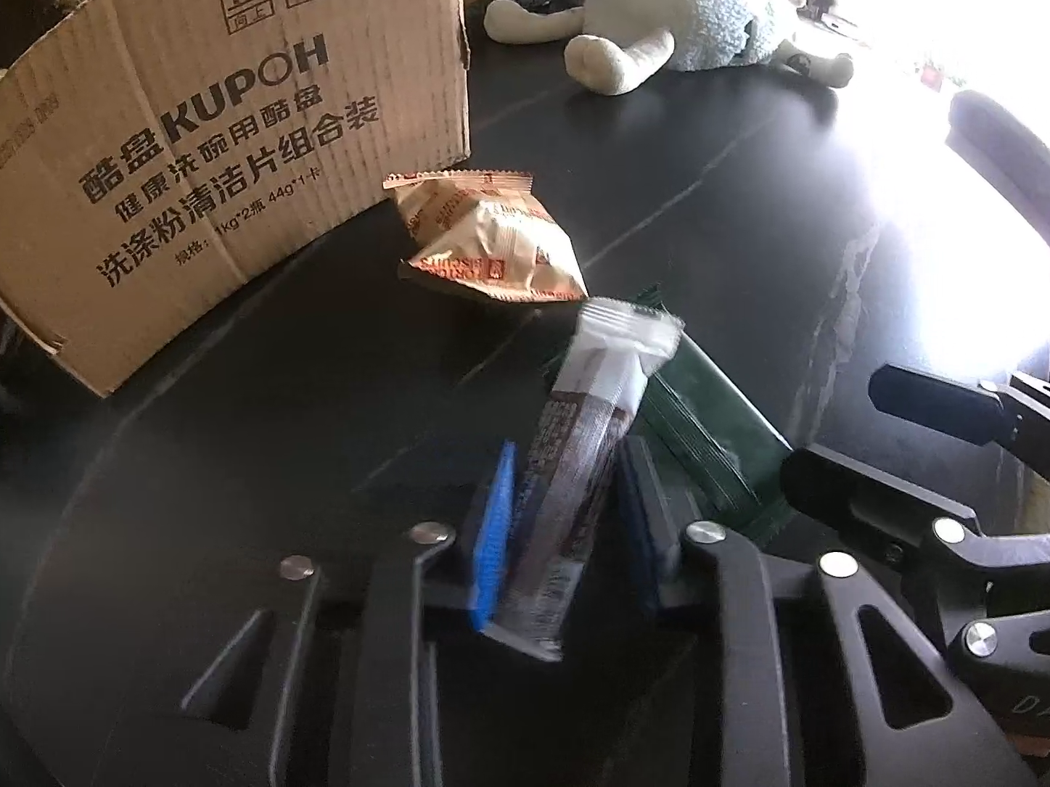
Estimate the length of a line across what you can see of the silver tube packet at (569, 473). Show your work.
Actual size ≈ 2.3 cm
Edges: (527, 457), (606, 487)
Size in the image = √((606 - 527)² + (487 - 457)²) = 85 px
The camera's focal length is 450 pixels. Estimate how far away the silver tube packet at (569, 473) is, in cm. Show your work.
Distance = focal length · actual size / size in the image = 450 · 2.3 / 85 = 12.2 cm
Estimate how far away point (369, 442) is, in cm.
13.4
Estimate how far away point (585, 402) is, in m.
0.12
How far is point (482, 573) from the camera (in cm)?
7.3
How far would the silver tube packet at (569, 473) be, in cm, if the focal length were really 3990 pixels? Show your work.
Distance = focal length · actual size / size in the image = 3990 · 2.3 / 85 = 108.0 cm
